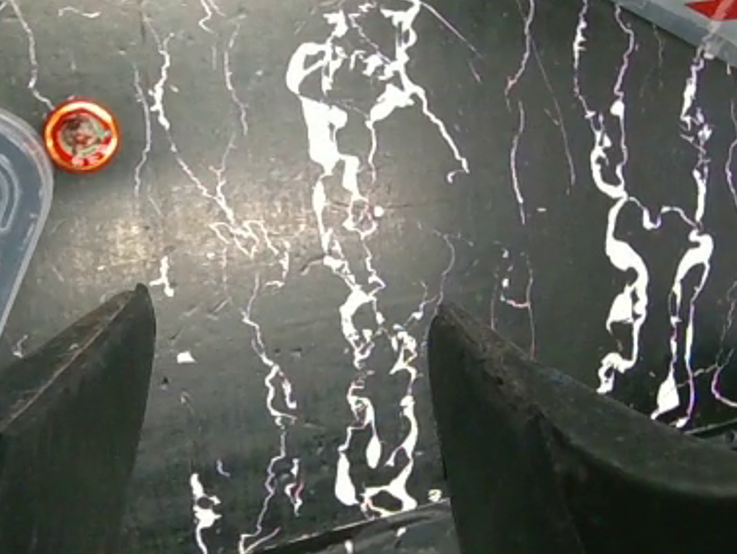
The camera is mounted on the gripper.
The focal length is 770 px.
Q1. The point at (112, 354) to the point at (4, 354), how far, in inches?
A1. 7.2 inches

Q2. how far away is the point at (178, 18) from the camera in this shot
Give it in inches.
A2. 10.4 inches

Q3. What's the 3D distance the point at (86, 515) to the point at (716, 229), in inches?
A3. 14.2 inches

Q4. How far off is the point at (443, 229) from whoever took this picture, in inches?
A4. 13.1 inches

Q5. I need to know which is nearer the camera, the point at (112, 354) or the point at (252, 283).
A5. the point at (112, 354)

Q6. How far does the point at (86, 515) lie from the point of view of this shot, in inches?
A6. 4.2 inches

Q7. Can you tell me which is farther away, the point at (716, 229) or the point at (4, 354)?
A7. the point at (716, 229)

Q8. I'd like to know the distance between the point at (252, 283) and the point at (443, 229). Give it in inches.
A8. 3.4 inches

